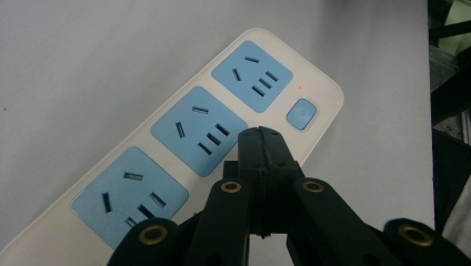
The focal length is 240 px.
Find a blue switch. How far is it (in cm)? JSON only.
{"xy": [301, 113], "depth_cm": 12.5}
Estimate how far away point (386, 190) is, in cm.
15.1
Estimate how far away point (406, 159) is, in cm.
16.1
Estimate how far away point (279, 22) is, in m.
0.183
